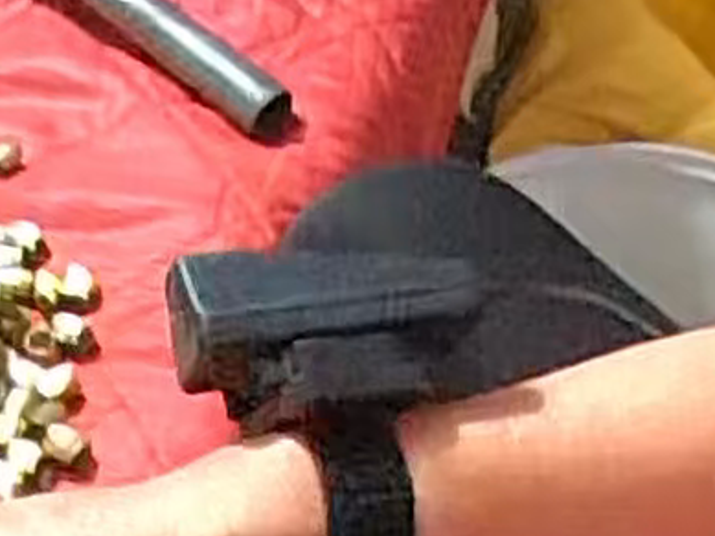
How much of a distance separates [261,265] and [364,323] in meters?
0.03

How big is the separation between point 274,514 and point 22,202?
284mm

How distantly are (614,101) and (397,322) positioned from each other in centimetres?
83.6

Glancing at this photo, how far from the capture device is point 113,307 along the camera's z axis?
0.50 metres

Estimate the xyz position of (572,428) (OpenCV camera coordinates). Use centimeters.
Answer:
(4.8, 3.6, 32.7)

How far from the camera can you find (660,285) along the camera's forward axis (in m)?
0.89

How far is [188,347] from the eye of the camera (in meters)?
0.31

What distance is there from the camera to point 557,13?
1114 mm

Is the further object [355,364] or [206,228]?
[206,228]

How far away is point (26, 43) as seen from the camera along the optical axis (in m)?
0.62

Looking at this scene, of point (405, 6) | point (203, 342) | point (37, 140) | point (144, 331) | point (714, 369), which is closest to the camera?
point (203, 342)

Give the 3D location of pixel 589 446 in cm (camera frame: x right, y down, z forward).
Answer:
(5.2, 4.0, 32.7)

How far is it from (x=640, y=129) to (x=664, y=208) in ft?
0.95

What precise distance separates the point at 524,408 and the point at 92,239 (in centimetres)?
24.3

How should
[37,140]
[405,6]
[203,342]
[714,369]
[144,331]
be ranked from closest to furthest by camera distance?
1. [203,342]
2. [714,369]
3. [144,331]
4. [37,140]
5. [405,6]

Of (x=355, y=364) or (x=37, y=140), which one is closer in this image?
(x=355, y=364)

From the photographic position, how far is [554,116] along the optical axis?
1.11 meters

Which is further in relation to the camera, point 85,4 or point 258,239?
point 85,4

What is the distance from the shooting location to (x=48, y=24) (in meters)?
0.62

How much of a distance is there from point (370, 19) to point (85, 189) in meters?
0.18

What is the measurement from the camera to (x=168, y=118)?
1.896ft

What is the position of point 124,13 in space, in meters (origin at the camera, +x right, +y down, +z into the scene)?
(-0.103, -0.113, 0.600)

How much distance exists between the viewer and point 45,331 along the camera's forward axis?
485mm
